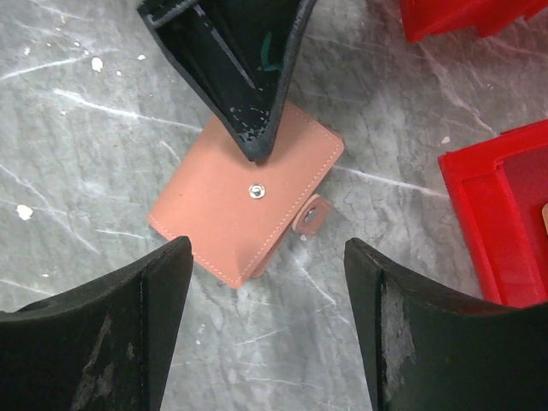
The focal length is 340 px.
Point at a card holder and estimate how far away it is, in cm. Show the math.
Position in the image: (236, 207)
Endpoints: (202, 265), (306, 114)
Apparent size = √((306 − 202)² + (265 − 114)²) = 183 px
Actual size ≈ 10.3 cm
Distance = focal length × actual size ÷ apparent size = 340 × 10.3 ÷ 183 = 19.1 cm
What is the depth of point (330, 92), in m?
0.211
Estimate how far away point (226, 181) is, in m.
0.190
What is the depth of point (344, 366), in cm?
21.5
